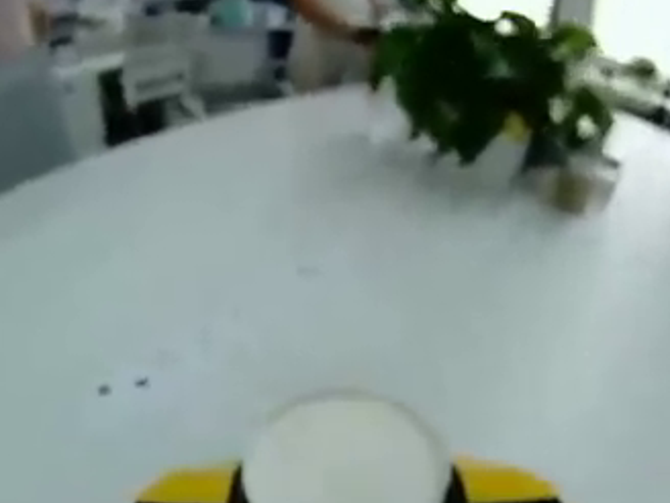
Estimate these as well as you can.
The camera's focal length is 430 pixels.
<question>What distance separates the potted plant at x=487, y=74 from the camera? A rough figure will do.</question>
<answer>around 48 cm</answer>
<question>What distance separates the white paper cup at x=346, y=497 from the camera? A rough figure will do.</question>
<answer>around 9 cm</answer>
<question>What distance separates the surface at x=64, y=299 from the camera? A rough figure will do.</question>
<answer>around 39 cm</answer>
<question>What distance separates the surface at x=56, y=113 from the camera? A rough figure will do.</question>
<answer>around 74 cm</answer>
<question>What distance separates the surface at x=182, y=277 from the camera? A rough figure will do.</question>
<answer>around 43 cm</answer>
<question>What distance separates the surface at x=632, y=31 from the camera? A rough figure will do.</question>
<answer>around 359 cm</answer>
